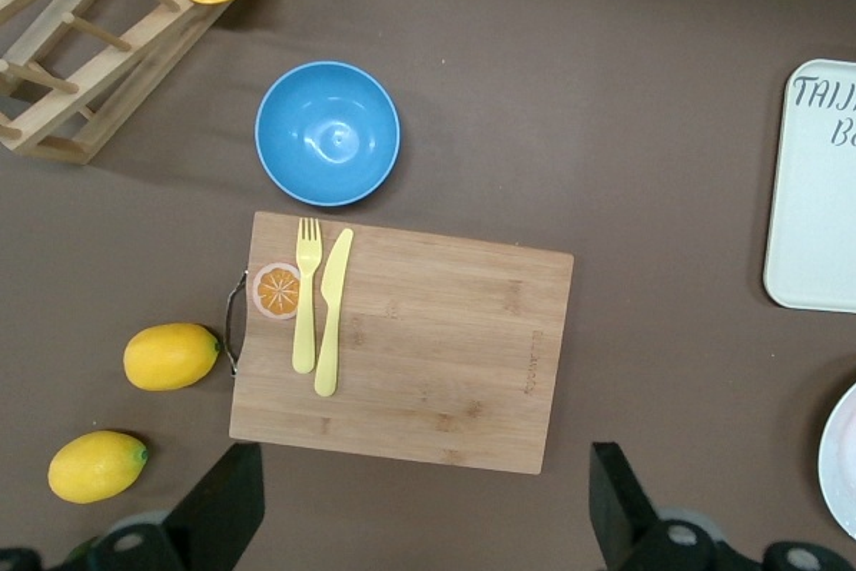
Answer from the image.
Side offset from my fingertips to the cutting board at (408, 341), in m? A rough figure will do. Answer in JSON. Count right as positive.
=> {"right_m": -0.05}
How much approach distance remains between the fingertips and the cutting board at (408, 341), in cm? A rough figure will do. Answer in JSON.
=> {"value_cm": 41}
